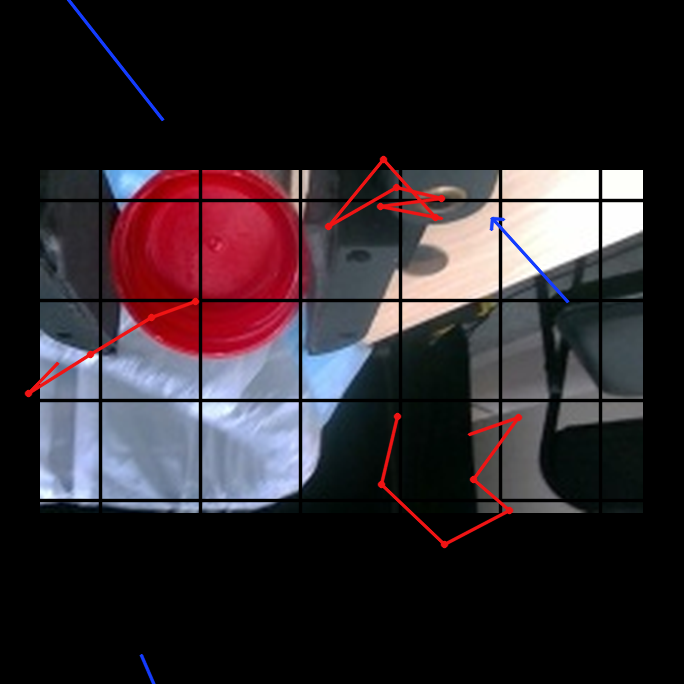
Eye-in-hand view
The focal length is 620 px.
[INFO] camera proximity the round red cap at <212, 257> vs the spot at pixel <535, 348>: round red cap at <212, 257>
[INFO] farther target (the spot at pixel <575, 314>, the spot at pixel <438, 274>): spot at pixel <575, 314>
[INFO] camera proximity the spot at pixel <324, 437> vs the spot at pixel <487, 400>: spot at pixel <324, 437>
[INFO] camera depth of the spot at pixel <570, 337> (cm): 114
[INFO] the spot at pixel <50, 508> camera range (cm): 121
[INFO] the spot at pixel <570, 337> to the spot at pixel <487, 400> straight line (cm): 93
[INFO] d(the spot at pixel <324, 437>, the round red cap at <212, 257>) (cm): 166
